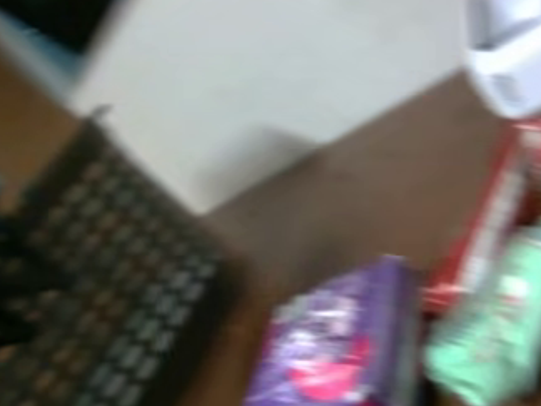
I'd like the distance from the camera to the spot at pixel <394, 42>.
66.0 centimetres

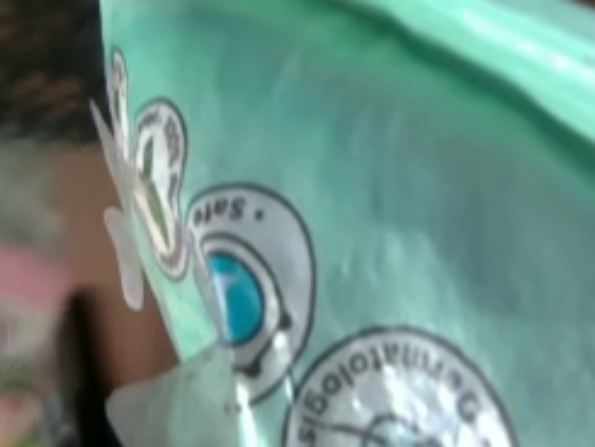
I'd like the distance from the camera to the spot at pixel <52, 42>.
39.7 centimetres

